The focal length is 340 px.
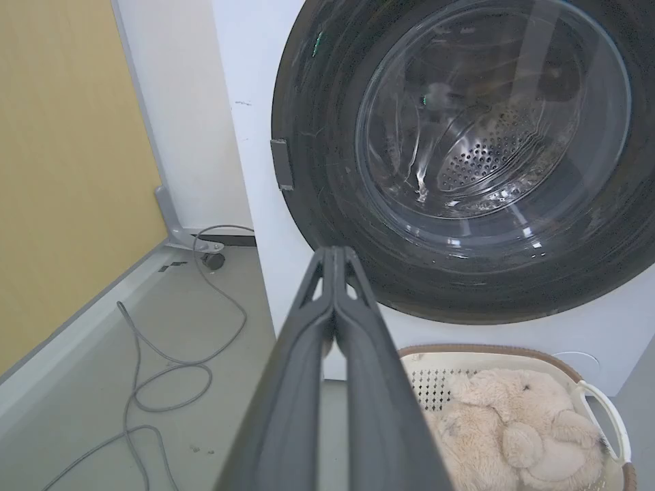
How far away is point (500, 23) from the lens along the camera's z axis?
1.087 ft

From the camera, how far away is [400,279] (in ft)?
1.510

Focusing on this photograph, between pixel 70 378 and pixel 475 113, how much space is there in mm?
963

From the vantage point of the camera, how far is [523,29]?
332 mm

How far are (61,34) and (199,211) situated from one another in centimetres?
58.0

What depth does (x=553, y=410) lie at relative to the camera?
43.1 cm

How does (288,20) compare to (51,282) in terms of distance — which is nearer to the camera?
(288,20)

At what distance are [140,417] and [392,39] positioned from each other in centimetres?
77.1

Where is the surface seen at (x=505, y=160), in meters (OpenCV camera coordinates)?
(0.240, -0.114, 0.435)

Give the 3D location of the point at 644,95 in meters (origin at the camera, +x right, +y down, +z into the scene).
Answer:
(0.328, -0.156, 0.314)

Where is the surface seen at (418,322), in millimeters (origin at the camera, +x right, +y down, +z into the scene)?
(146, 125, 534)

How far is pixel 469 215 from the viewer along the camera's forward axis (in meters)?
0.470

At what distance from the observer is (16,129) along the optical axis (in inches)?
25.35

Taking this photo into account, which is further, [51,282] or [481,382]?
[51,282]

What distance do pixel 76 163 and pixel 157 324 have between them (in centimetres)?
43.7

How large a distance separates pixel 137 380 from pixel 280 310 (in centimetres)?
41.8

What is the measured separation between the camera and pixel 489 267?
1.462 feet

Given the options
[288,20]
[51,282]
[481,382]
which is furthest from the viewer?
[51,282]

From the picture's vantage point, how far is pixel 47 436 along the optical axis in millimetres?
641

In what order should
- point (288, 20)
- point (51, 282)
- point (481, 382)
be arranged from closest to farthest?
point (288, 20) → point (481, 382) → point (51, 282)

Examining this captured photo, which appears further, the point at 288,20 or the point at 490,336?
the point at 490,336

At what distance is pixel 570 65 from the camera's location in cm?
34.7

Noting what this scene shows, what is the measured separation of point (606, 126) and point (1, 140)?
975mm
